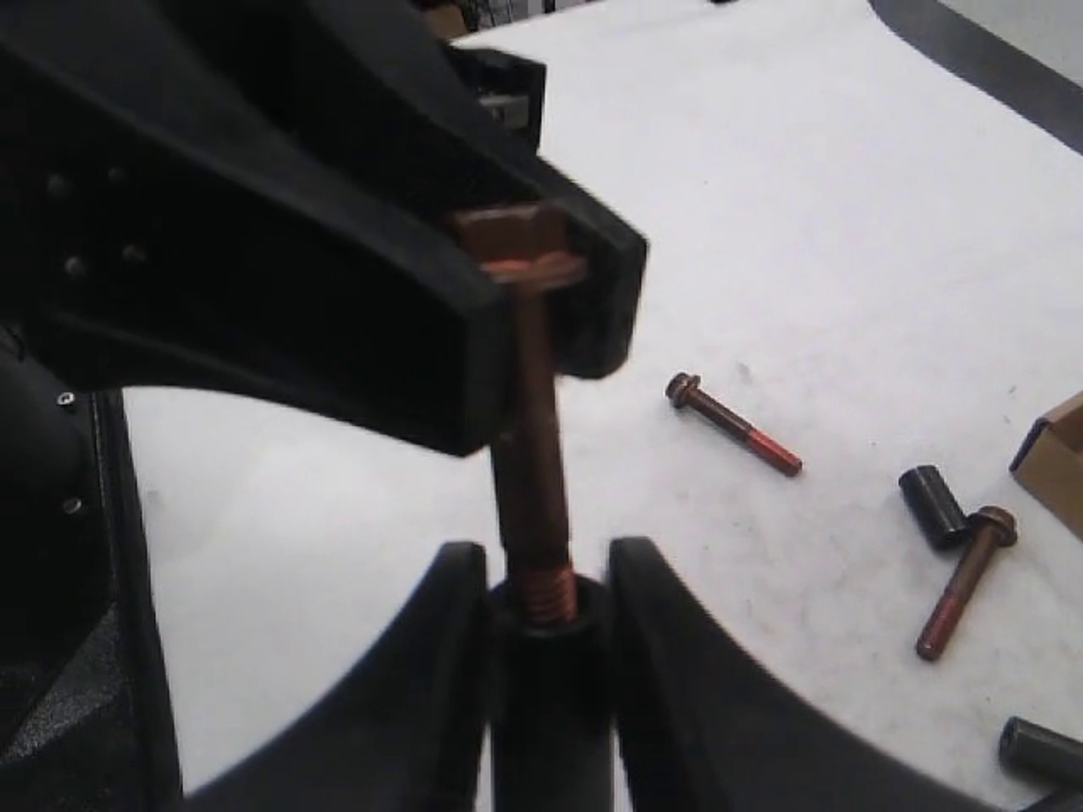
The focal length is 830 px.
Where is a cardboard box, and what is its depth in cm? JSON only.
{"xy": [1046, 466], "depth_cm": 36.4}
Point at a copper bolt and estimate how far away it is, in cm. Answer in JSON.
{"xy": [516, 244], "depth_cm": 9.9}
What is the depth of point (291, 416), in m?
0.438
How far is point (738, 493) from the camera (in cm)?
39.1
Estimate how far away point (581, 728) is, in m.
0.110
